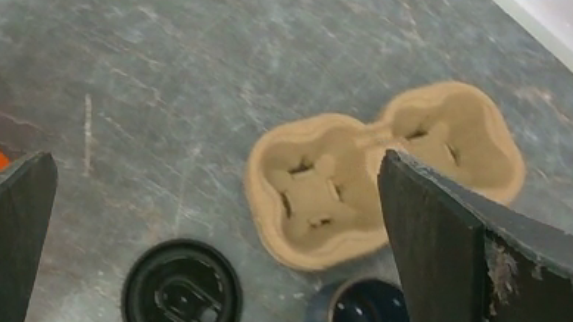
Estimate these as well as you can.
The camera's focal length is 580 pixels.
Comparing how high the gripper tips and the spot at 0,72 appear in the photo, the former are lower.
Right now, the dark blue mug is 29.4 cm from the gripper tips.
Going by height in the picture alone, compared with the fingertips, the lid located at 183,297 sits lower.
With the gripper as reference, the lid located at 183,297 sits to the left.
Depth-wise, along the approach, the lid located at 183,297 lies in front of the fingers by 7.2 cm.
